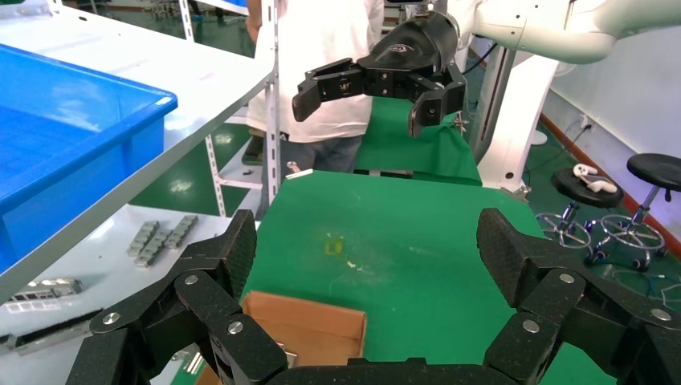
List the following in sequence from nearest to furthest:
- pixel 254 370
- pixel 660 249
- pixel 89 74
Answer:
pixel 254 370
pixel 89 74
pixel 660 249

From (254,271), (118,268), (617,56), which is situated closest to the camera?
(254,271)

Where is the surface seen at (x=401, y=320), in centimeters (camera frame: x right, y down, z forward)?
(9.7, 19.8, 55.8)

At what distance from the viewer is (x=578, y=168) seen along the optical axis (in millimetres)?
1818

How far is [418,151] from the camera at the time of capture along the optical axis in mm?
1413

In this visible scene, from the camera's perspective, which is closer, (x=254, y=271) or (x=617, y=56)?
(x=254, y=271)

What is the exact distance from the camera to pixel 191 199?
7.376ft

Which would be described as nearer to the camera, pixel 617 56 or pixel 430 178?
pixel 430 178

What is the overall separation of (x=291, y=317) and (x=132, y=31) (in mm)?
643

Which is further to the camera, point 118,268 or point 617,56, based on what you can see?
point 617,56

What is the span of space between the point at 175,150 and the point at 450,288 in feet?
1.612

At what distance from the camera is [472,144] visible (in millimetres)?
1986

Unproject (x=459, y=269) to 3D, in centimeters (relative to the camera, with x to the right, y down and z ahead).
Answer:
(22.3, 13.8, 65.6)

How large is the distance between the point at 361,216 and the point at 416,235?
4.98 inches

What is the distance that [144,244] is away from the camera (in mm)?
828

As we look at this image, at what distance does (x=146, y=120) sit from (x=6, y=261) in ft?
0.542

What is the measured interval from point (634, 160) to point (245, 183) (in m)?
1.995

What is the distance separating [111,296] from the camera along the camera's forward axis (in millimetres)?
719

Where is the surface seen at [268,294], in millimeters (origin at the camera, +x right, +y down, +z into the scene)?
(-110, 149, 528)

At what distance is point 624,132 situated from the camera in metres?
2.465

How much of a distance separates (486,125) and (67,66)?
1838mm

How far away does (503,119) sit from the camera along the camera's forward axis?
5.935 feet

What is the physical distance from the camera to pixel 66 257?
2.633ft
